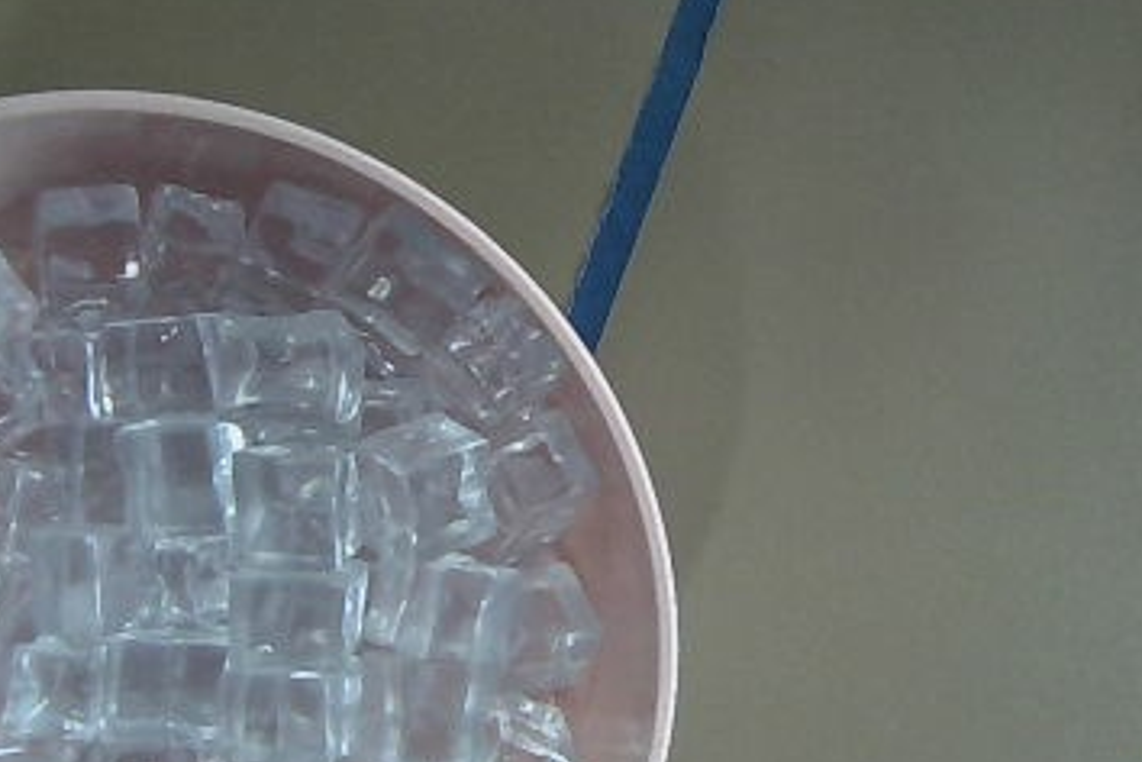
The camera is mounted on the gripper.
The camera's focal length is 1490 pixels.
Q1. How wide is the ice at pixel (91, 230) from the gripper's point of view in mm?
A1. 21

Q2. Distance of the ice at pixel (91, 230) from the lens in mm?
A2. 308

